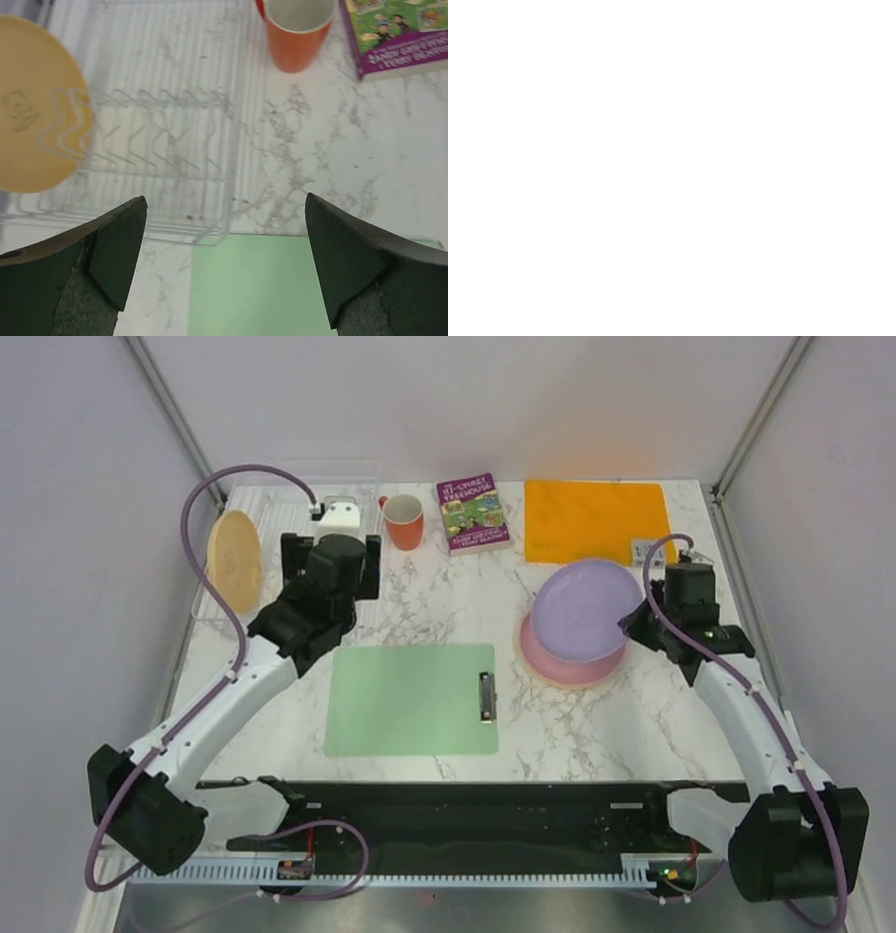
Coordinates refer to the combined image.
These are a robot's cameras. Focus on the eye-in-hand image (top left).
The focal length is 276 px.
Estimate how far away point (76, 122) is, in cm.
39.5
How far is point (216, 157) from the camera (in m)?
0.393
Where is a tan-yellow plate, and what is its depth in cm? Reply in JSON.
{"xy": [35, 119], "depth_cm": 34.5}
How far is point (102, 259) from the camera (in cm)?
9.8
